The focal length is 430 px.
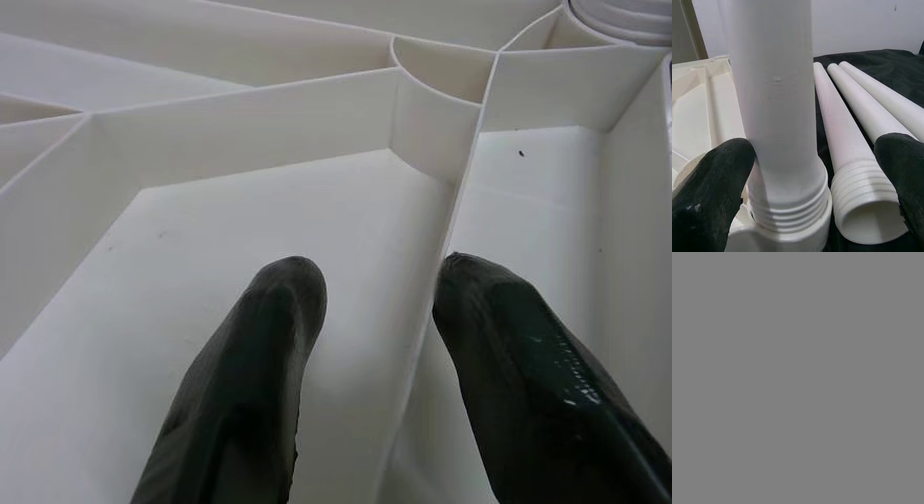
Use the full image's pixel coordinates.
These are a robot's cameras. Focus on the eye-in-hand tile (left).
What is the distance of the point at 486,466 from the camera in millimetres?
73

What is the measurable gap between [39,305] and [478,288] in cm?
13.5

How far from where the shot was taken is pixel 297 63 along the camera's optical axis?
182 mm

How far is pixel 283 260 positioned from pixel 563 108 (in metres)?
0.139

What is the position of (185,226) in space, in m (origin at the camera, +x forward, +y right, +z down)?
(0.155, -0.058, -0.009)

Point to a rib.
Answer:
(441, 262)

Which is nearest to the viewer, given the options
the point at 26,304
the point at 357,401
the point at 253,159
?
the point at 357,401

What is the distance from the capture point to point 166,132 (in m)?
0.154

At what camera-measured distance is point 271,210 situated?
158 mm

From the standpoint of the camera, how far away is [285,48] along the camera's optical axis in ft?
0.591

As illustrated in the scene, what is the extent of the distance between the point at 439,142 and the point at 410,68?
3.4 centimetres

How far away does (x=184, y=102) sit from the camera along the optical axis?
0.148 metres

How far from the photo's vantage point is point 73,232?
143 mm

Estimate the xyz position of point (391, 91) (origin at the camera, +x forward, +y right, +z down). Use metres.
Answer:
(0.156, 0.017, -0.059)

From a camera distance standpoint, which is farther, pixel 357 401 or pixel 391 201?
pixel 391 201

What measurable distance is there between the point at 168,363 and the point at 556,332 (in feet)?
0.336

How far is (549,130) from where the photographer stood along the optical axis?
0.179 meters

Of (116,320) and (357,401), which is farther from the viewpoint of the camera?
(116,320)
